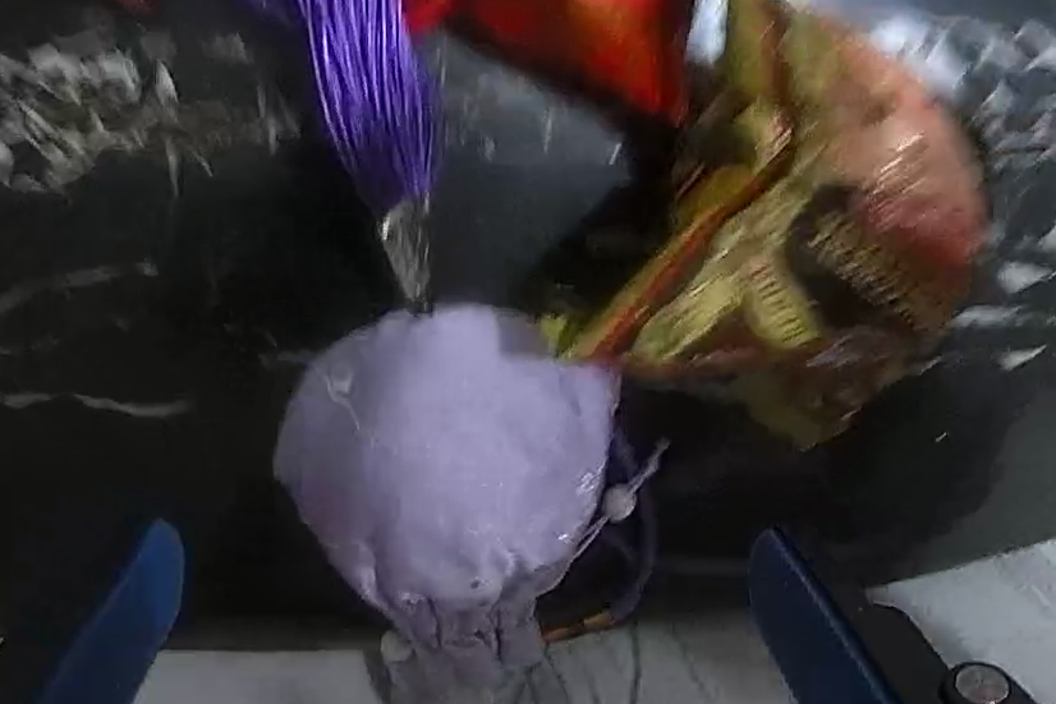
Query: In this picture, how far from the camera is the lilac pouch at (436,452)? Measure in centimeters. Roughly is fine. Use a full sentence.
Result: The lilac pouch at (436,452) sits 13cm from the camera.
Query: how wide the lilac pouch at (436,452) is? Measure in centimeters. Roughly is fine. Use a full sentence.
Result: The estimated width of the lilac pouch at (436,452) is 6cm.
